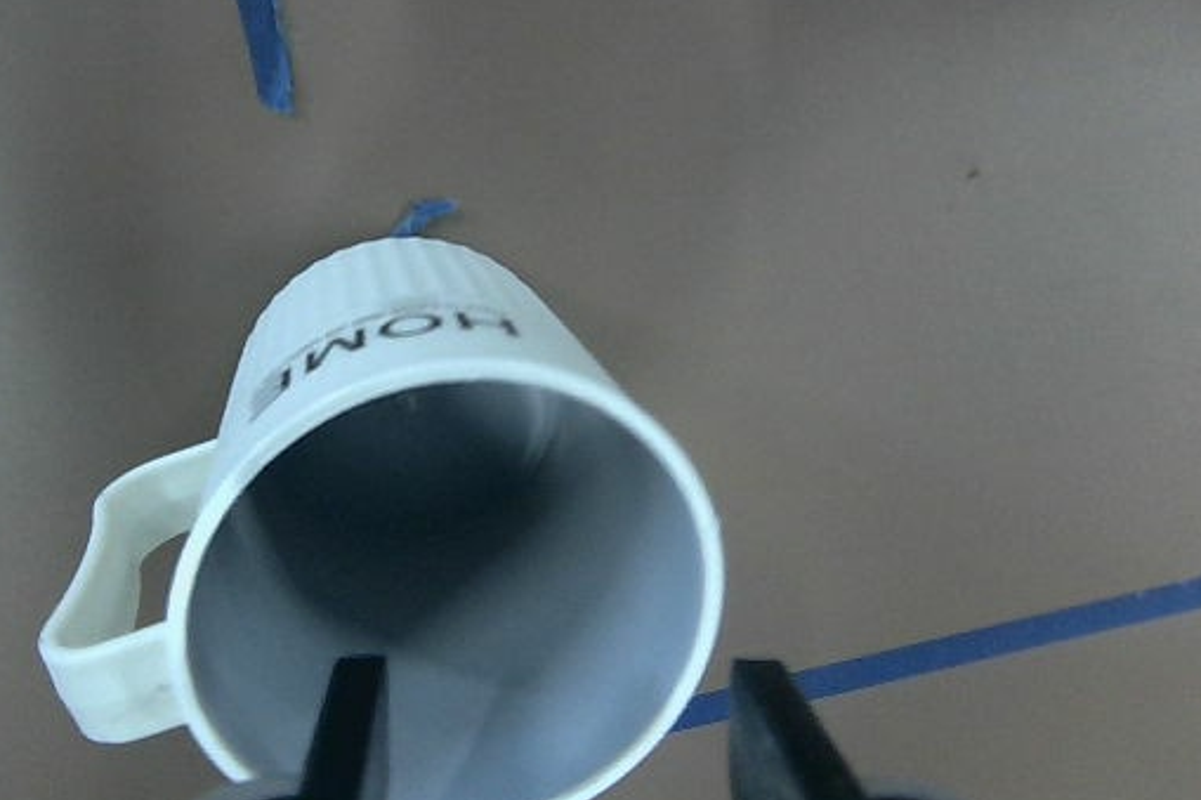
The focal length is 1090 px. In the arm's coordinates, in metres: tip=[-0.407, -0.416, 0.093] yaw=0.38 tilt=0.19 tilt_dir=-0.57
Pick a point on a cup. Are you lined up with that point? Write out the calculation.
Cup: at (430, 489)
Spot straight below the gripper: (478, 465)
Gap right in the picture ≈ -0.011 m
Gap up in the picture ≈ -0.005 m
Picture right, in the arm's axes = (cos(yaw), sin(yaw)) = (cos(0.38), sin(0.38)) = (0.929, 0.371)
Picture up, in the arm's axes = (-sin(yaw), cos(yaw)) = (-0.371, 0.929)
Move = gap right × picture right + gap up × picture up = -0.011 × (0.929, 0.371) + (-0.005) × (-0.371, 0.929) = (-0.008, -0.009) m
Target = tip + move = (-0.407, -0.416) + (-0.008, -0.009) = (-0.415, -0.425) m
Length of the move = √((-0.008)² + (-0.009)²) = 0.012 m
Lined up (within 0.02 m)? 0.012 < 0.02, so yes
